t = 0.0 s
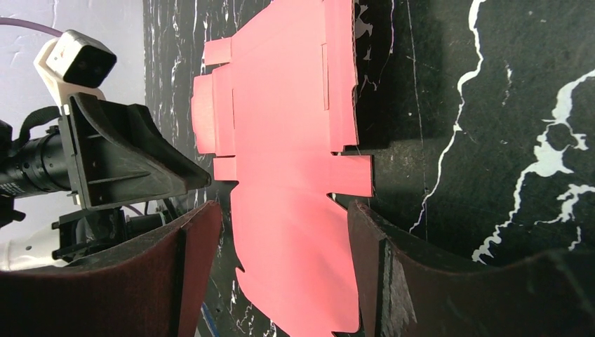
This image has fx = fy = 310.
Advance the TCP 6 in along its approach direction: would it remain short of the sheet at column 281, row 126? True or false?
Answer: False
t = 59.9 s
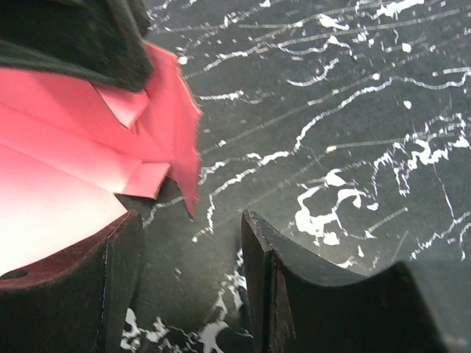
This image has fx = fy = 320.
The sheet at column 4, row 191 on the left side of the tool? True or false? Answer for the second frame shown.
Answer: True
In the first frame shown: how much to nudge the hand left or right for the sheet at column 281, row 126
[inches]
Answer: 0.1 in to the left
